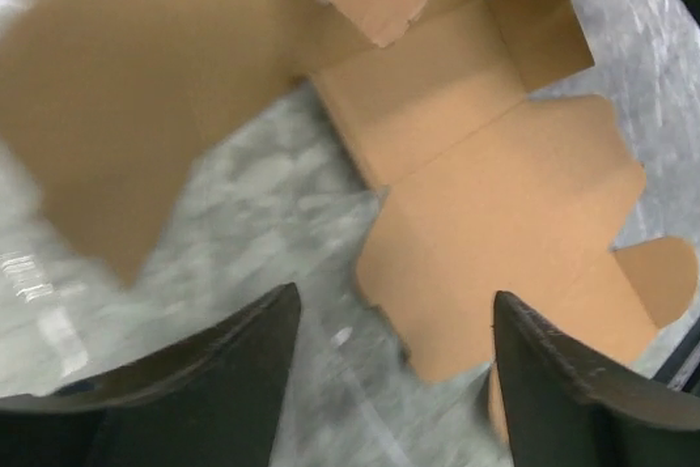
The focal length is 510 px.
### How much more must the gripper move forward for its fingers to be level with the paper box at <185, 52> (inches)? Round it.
That'd be 2 inches.

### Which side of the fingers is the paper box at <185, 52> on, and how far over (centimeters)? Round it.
Roughly 6 centimeters to the left.

